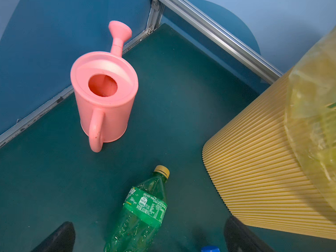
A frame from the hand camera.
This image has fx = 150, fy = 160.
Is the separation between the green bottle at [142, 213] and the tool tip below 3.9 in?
no
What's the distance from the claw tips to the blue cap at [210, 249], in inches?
8.1
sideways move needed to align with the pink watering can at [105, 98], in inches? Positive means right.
-2.1
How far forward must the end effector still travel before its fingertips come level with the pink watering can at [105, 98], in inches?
5.4
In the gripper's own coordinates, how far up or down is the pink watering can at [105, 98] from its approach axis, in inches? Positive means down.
-1.8
